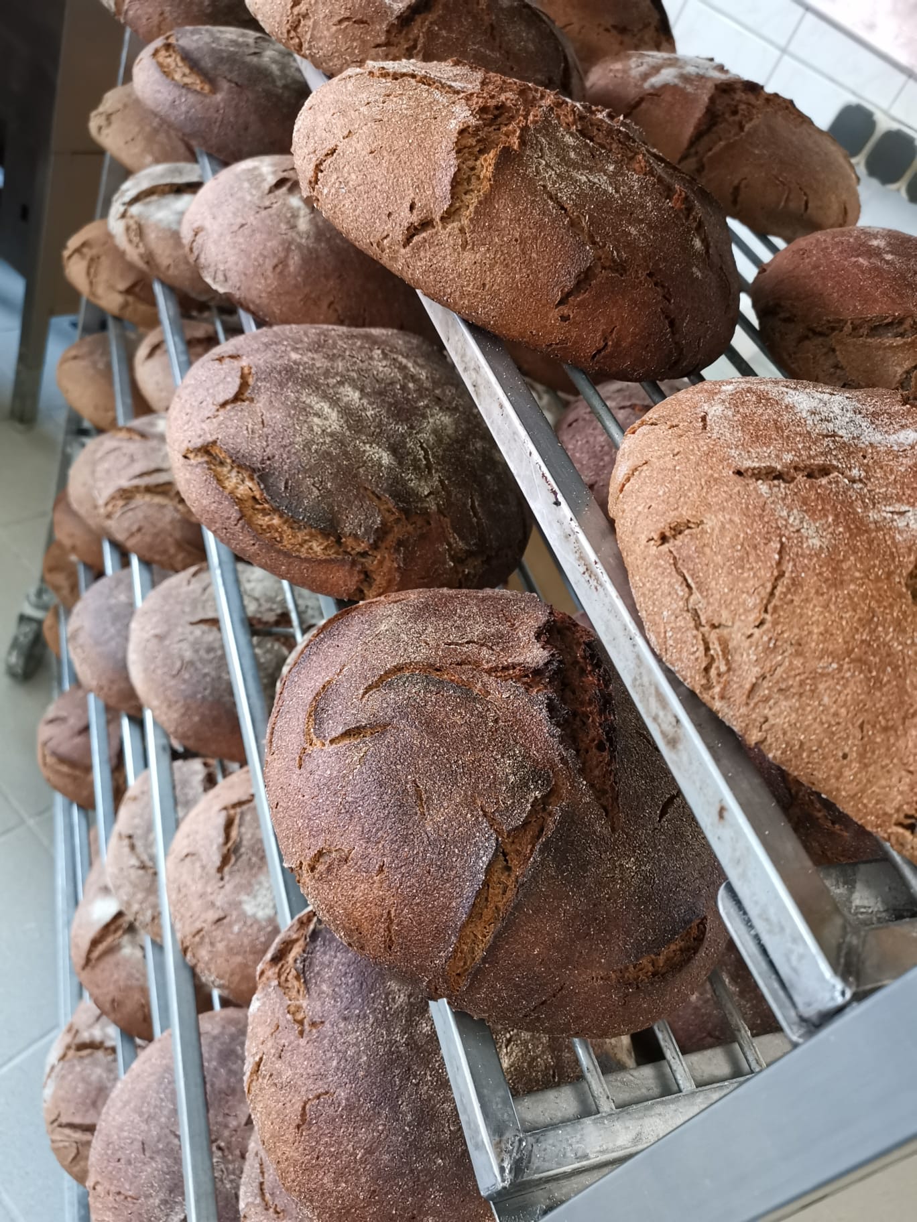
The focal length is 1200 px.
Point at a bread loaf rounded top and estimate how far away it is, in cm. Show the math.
Position in the image: (525, 215)
Endpoints: (308, 105), (734, 321)
Apparent size = √((734 − 308)² + (321 − 105)²) = 478 px
Actual size ≈ 24.4 cm
Distance from the camera = focal length × actual size ÷ apparent size = 1200 × 24.4 ÷ 478 = 61.3 cm
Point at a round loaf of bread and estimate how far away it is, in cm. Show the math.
Position in the image: (491, 815)
Endpoints: (314, 634), (676, 1001)
Apparent size = √((676 − 314)² + (1001 − 634)²) = 515 px
Actual size ≈ 23.6 cm
Distance from the camera = focal length × actual size ÷ apparent size = 1200 × 23.6 ÷ 515 = 55.0 cm
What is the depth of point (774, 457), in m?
0.50
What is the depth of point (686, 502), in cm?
49.6
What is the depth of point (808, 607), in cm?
46.0
